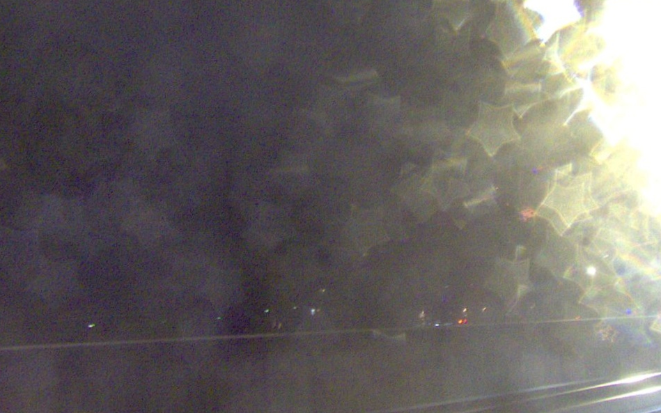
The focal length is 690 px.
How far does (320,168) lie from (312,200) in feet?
3.85

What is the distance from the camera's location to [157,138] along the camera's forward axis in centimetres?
7608

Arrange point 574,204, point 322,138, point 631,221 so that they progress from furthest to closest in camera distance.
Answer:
1. point 322,138
2. point 631,221
3. point 574,204

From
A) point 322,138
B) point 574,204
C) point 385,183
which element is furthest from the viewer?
point 322,138

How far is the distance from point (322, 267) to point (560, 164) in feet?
24.4

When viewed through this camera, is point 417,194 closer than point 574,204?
No

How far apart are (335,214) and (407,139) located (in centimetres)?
232

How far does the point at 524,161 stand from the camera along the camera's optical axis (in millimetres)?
10393

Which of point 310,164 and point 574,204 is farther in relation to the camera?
point 310,164

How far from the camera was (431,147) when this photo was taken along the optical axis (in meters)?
14.3

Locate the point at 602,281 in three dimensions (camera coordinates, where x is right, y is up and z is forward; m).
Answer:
(5.01, -1.34, 12.85)

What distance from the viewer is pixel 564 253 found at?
35.5 ft

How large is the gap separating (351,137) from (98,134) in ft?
197

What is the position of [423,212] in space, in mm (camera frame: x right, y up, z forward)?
(2041, -131, 15256)

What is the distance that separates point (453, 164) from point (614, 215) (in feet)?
16.0

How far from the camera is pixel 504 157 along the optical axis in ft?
33.2

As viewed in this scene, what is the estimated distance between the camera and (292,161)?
14383mm

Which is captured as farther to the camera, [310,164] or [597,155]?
[310,164]

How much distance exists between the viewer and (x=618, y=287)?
40.0 feet

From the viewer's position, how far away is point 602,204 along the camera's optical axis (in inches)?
418

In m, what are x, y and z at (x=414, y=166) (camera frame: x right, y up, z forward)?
(1.72, 0.77, 14.41)

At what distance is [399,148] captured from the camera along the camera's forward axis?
15.7 metres

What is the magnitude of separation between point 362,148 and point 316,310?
397 centimetres
